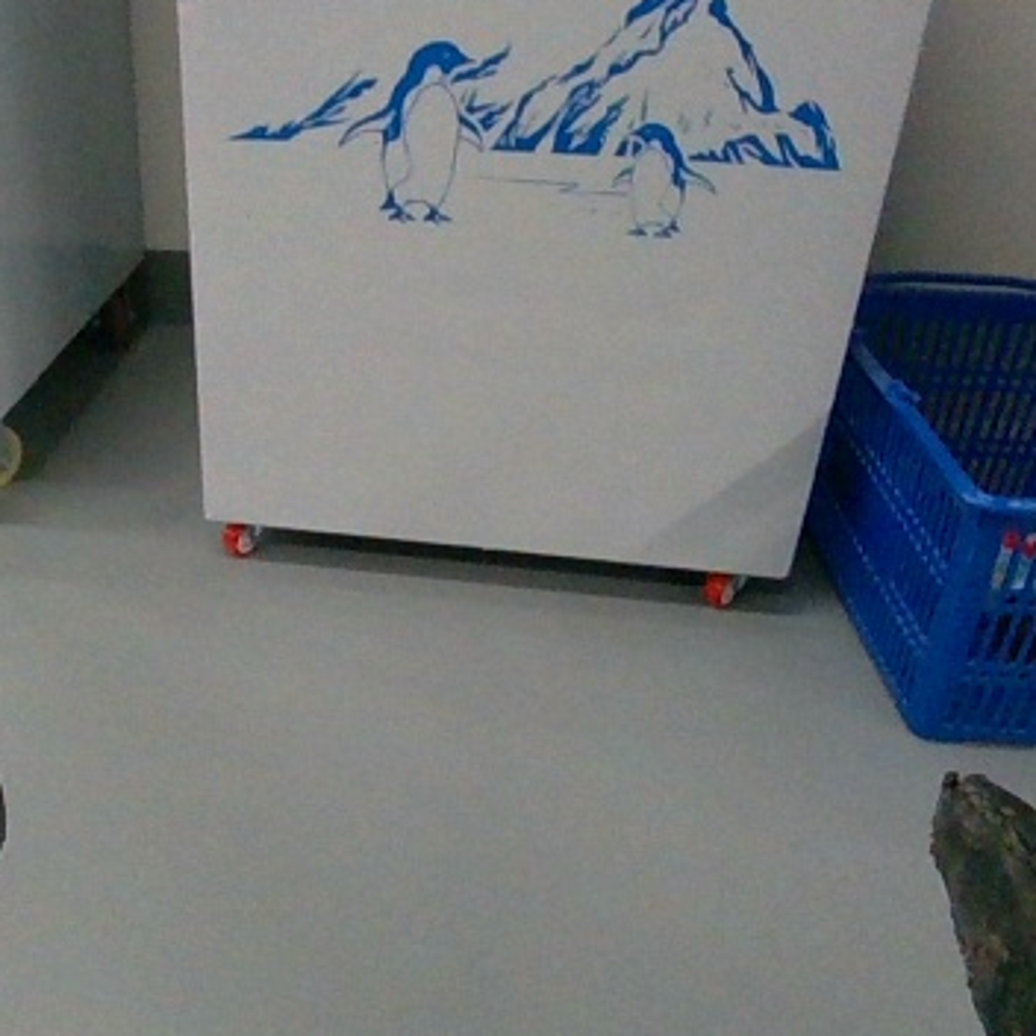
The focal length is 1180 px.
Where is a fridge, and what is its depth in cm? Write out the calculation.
Location: (548, 110)
Edge pixels: (189, 208), (878, 208)
Span in the image = 878 - 189 = 689 px
Real span ≈ 50.3 cm
Depth = focal length * real span / span in the image = 1180 * 50.3 / 689 = 86.1 cm
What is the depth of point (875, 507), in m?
0.94
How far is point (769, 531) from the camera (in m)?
0.98
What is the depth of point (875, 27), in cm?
77.0
